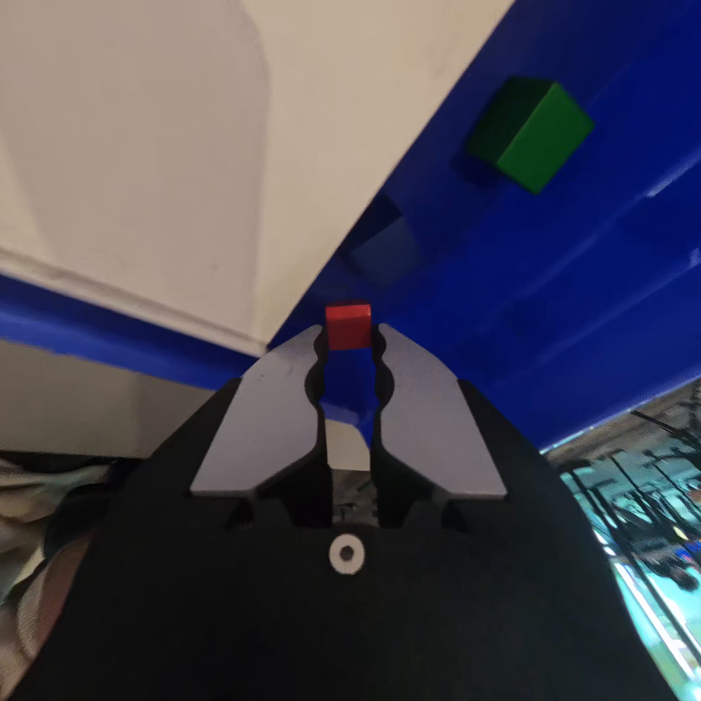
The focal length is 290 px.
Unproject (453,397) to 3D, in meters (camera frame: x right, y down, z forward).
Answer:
(0.030, 0.014, 0.087)

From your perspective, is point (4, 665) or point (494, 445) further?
point (4, 665)

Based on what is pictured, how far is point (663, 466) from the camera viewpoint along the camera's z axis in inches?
119.49

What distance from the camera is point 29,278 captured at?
0.247 ft

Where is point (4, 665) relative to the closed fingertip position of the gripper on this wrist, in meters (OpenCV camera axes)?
(-0.301, 0.284, 0.113)

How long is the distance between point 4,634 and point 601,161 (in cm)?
53.7

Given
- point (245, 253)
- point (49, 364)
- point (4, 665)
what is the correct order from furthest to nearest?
point (4, 665) > point (49, 364) > point (245, 253)

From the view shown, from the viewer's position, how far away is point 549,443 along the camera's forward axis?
0.338 feet

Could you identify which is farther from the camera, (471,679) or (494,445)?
(494,445)

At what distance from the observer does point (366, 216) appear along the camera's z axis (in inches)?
4.95

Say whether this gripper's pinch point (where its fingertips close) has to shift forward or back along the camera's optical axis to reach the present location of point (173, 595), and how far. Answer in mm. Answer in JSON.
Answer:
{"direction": "back", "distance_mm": 99}

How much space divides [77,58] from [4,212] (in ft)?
0.126

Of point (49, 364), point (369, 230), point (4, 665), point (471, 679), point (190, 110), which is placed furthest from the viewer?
point (4, 665)

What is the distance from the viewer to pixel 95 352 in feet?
0.336

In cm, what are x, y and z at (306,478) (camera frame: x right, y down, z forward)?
(-1.0, 3.1, 7.1)

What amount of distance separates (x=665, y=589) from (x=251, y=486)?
15.235ft

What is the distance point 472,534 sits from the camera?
5.5 centimetres

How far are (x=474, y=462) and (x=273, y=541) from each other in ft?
0.151

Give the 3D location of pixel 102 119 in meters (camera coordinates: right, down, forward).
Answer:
(-0.049, -0.045, 0.058)

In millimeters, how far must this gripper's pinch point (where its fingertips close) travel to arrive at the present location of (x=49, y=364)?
170

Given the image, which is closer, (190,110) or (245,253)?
(190,110)

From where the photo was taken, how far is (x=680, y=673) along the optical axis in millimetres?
2775

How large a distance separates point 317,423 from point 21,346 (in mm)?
181

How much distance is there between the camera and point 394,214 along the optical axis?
0.380 feet

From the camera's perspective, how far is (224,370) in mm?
121

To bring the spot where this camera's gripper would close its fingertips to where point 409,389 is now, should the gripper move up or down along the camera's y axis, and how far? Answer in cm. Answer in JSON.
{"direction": "down", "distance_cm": 2.2}

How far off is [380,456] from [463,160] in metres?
0.125
